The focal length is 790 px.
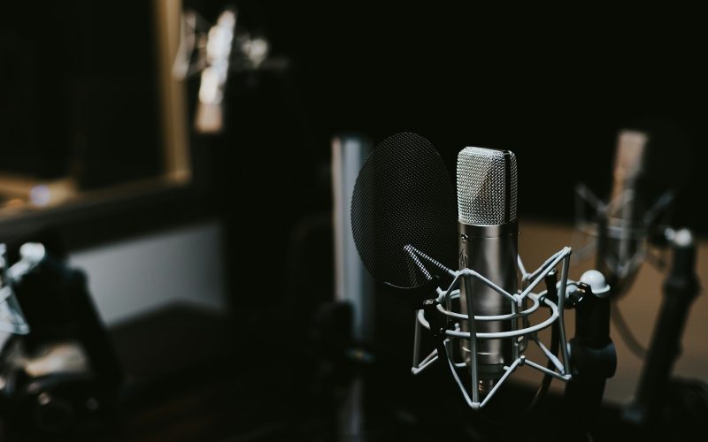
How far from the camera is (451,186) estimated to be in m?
0.92

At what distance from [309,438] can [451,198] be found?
0.91 metres

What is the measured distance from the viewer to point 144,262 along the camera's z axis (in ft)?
9.91

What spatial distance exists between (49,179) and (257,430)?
148 cm

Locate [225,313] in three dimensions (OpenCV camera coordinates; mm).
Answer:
(-490, 352, 3023)

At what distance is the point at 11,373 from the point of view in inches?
63.0

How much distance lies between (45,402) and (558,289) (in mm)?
1108

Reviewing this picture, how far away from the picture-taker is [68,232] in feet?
8.98

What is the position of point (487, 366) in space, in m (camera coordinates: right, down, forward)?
(0.15, 0.17, 0.90)

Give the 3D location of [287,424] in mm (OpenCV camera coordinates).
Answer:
(-149, 455, 1772)

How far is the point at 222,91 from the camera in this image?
6.15 feet

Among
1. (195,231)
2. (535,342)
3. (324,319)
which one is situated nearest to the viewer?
(535,342)

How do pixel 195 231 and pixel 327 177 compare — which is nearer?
pixel 327 177

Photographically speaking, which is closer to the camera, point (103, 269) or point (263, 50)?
point (263, 50)

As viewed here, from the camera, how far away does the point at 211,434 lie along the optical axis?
1.80 meters

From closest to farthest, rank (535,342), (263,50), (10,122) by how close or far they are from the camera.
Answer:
1. (535,342)
2. (263,50)
3. (10,122)

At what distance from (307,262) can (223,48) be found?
697 mm

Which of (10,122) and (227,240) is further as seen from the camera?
(227,240)

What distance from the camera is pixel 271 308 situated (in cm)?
321

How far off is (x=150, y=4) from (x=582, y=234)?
1.84 meters

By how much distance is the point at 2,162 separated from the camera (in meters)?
2.65

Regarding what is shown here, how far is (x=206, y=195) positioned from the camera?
3.24 metres

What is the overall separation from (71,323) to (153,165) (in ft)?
5.49
